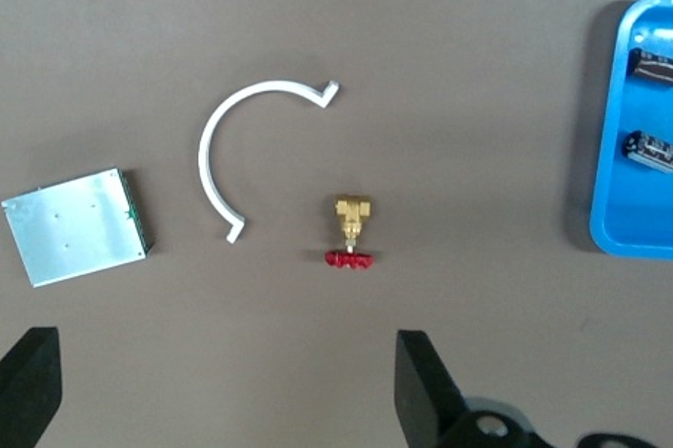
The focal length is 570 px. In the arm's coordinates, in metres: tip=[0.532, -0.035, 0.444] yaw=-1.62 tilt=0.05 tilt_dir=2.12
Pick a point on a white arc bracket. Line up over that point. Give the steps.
White arc bracket: at (322, 99)
Where the gripper would land: (270, 156)
Offset right in the image ~ 0.055 m
Offset up in the image ~ 0.061 m
Image right, in the arm's axes = (cos(yaw), sin(yaw)) = (cos(-1.62), sin(-1.62)) = (-0.049, -0.999)
Image up, in the arm's axes = (-sin(yaw), cos(yaw)) = (0.999, -0.049)
Move = offset right * image right + offset up * image up = 0.055 * (-0.049, -0.999) + 0.061 * (0.999, -0.049) = (0.058, -0.058) m
Goal = tip + move = (0.532, -0.035) + (0.058, -0.058) = (0.590, -0.093) m
Length of the move = sqrt(0.058**2 + (-0.058)**2) = 0.082 m
Lined up to begin with (within 0.02 m)? 0.082 >= 0.02, so no
